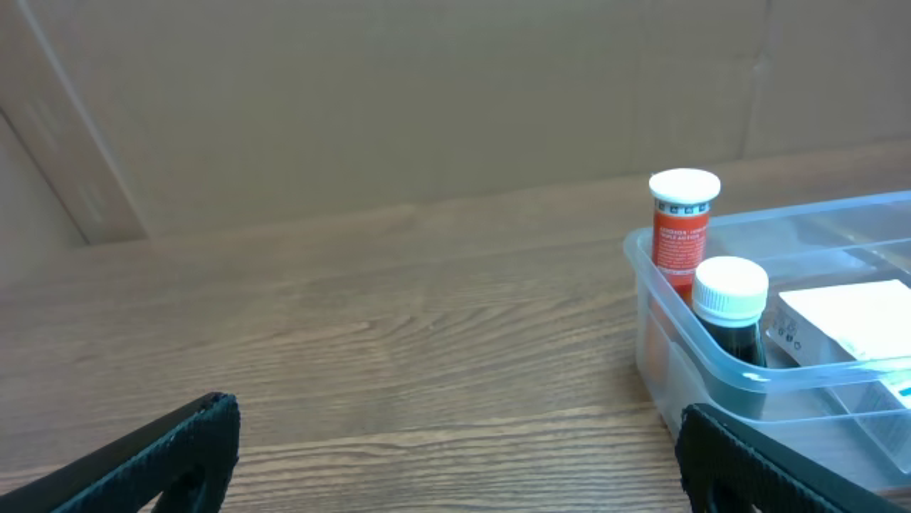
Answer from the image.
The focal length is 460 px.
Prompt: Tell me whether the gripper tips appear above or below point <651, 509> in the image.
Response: The gripper tips appear above point <651, 509> in the image.

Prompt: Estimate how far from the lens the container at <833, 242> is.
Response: Somewhere near 0.292 m.

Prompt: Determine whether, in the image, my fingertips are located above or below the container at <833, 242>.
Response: In the image, the fingertips are below the container at <833, 242>.

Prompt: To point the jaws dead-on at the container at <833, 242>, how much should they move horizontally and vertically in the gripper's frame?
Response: The gripper should go 0.241 m to the right and 0.048 m down.

